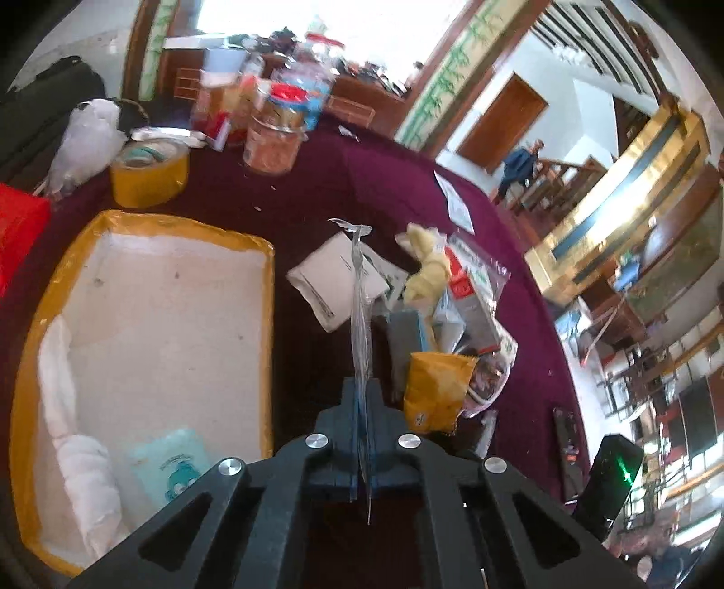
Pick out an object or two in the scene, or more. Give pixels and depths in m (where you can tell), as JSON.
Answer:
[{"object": "yellow tape roll", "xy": [150, 172], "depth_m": 0.217}, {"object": "pale green packet", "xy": [172, 462], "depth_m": 0.125}, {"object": "thin clear strip", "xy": [361, 317]}, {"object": "rolled white cloth", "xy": [77, 435]}, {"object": "white bag", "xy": [86, 141]}, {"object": "yellow-rimmed white box", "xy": [267, 317], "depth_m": 0.199}]

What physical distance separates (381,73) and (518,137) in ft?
13.658

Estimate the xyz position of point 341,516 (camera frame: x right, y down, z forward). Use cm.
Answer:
(-1.2, 15.5, 17.0)

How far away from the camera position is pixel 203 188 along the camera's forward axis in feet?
0.969

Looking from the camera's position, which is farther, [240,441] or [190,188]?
[190,188]

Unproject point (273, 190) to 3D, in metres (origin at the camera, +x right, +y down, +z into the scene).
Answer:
(-0.117, -0.168, 0.347)

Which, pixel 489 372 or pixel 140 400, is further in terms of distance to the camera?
pixel 489 372

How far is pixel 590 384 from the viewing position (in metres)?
2.009

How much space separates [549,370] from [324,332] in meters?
0.411

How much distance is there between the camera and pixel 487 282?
443mm

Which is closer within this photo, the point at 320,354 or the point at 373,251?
the point at 320,354

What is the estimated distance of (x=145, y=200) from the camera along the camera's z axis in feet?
0.778

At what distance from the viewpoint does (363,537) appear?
16.4cm

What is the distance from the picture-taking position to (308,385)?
22.3cm

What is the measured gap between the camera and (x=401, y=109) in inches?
39.39

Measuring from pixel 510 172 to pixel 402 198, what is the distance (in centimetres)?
296.7

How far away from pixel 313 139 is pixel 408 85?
854 mm

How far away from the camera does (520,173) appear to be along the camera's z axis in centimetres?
245.0
